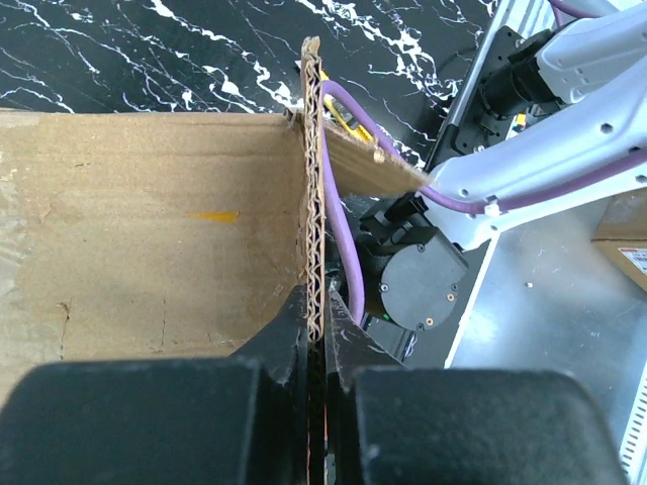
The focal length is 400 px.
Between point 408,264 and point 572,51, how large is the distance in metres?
0.273

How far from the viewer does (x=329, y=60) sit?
48.1cm

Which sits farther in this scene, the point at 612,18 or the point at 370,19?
the point at 370,19

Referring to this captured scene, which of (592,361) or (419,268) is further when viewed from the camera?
(592,361)

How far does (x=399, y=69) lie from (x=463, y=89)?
9.7 centimetres

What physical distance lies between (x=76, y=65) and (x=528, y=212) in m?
0.449

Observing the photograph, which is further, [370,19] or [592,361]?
[592,361]

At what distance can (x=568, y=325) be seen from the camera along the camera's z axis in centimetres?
57.1

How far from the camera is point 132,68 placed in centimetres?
41.9

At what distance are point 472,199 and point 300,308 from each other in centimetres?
20.7

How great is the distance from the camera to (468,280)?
0.525 m

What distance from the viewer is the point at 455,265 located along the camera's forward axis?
0.262 metres

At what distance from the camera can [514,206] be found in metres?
0.255

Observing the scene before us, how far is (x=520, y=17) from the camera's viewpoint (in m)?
0.565

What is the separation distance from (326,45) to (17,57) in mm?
326

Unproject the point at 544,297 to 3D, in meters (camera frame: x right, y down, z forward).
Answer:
(0.314, 0.074, 0.561)

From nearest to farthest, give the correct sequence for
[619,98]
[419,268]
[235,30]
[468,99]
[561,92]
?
[619,98] → [419,268] → [561,92] → [235,30] → [468,99]

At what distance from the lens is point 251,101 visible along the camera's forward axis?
1.485 feet

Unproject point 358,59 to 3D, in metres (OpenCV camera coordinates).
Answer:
(0.042, -0.235, 0.492)

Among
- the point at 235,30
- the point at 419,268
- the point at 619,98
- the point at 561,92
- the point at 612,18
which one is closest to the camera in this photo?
the point at 619,98

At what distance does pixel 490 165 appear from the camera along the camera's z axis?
0.849 feet

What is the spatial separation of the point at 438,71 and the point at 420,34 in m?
0.053

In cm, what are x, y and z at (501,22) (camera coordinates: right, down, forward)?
(25.2, -31.9, 55.5)
